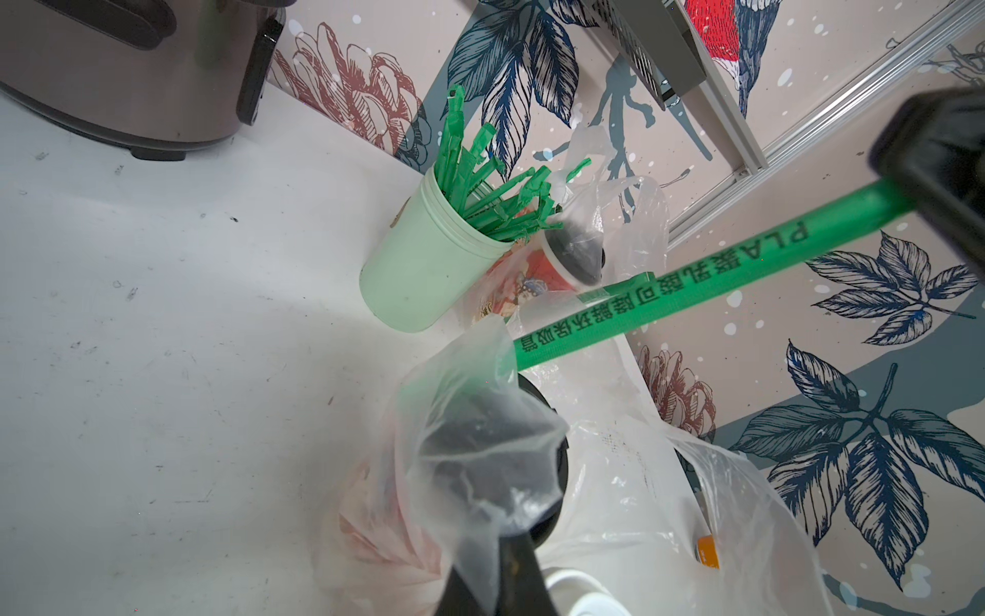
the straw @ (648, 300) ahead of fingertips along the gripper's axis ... 2.5 centimeters.
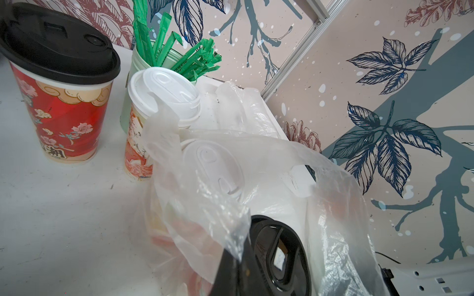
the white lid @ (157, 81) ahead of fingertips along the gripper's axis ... 14.4 centimeters.
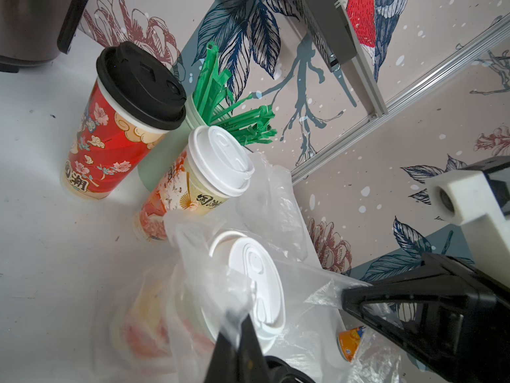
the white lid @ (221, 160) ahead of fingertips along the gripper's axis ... 15.6 centimeters.
